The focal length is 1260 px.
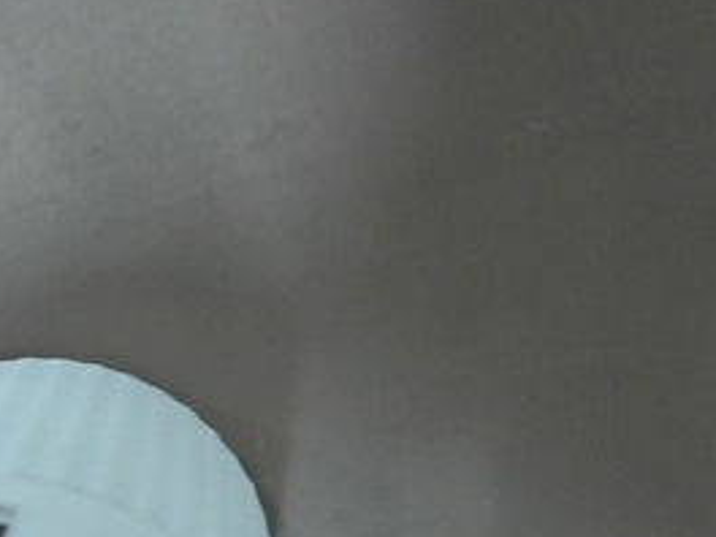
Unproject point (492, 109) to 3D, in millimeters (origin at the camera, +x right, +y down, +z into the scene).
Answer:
(21, -25, 203)

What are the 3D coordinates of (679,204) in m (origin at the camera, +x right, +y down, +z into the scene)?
(0.051, -0.010, 0.209)

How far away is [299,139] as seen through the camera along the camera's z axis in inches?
7.95

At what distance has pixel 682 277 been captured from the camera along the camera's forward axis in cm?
21.2

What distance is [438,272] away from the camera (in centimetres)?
20.9

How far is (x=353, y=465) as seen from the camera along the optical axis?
0.216m

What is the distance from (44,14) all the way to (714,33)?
4.05 inches

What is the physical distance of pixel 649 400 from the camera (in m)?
0.217

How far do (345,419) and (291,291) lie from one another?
0.024 m

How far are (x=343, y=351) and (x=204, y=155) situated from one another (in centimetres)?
4.0

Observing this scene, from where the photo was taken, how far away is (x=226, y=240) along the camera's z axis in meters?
0.205

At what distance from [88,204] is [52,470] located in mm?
57

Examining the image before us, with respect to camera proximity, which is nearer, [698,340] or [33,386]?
[33,386]

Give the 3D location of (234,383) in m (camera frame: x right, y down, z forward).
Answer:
(-0.021, 0.019, 0.211)

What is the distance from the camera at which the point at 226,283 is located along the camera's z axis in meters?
0.207

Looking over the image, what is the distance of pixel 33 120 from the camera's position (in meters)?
0.198

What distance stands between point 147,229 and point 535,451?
76 mm

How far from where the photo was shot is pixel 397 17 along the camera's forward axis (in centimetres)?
19.9

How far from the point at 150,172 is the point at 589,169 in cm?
7.0

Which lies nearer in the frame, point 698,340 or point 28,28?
point 28,28
